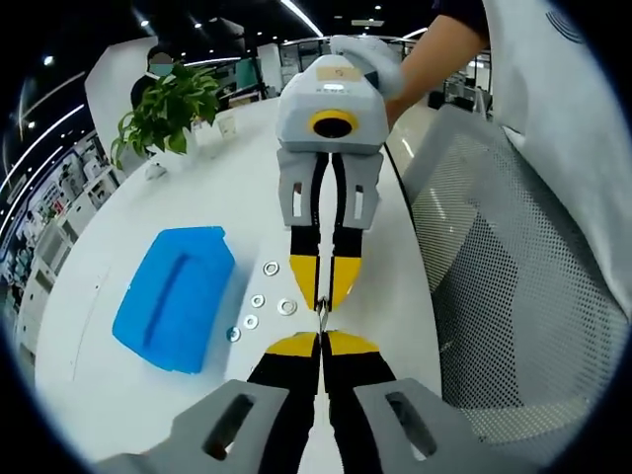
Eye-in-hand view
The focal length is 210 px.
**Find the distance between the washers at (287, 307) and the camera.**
8.0 inches

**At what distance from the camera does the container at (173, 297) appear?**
8.6 inches

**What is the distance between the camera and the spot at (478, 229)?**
7.6 inches

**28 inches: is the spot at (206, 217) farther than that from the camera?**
no

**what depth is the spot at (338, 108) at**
3.7 inches

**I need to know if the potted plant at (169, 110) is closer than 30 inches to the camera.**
yes

